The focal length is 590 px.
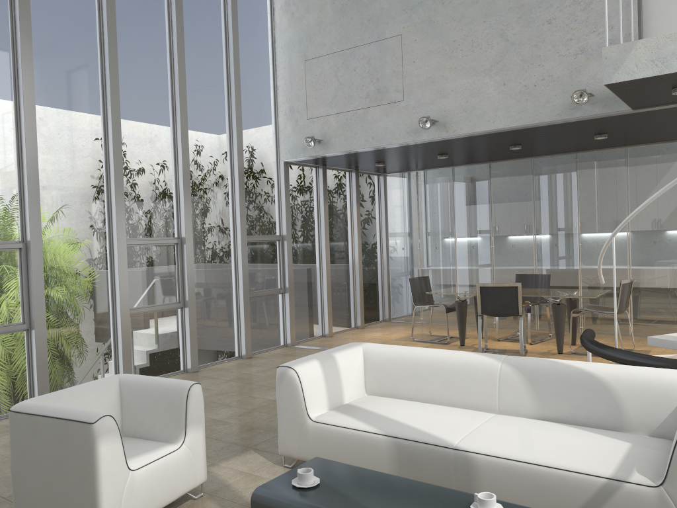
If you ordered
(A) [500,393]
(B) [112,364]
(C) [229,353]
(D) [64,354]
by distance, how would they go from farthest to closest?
(C) [229,353] → (B) [112,364] → (D) [64,354] → (A) [500,393]

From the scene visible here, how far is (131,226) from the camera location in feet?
21.4

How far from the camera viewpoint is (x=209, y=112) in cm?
748

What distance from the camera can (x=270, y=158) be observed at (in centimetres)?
839

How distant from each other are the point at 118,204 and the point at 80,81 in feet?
4.30

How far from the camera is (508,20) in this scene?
6.45 m

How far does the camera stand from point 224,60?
770 cm

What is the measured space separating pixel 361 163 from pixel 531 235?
9.44 ft

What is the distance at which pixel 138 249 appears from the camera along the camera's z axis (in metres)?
6.59

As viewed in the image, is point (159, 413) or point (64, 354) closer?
point (159, 413)

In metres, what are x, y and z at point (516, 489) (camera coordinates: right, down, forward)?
(0.91, 1.20, 2.99)

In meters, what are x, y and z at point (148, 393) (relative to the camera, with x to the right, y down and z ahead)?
(-1.15, 0.84, 3.56)

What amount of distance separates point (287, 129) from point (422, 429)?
5.78m

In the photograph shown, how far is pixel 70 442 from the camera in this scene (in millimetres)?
2912

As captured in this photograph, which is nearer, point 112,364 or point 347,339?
point 112,364

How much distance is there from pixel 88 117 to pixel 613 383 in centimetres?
547

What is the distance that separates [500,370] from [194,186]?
4746 millimetres

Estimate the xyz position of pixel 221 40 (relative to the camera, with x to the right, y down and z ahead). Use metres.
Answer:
(-1.53, -2.79, 7.65)

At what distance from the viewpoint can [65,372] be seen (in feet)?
19.3

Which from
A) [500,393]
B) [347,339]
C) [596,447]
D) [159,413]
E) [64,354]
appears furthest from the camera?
[347,339]

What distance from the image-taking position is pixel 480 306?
7.34m

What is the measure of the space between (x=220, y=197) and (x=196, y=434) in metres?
4.55

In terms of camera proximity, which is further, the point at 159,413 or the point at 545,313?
the point at 545,313
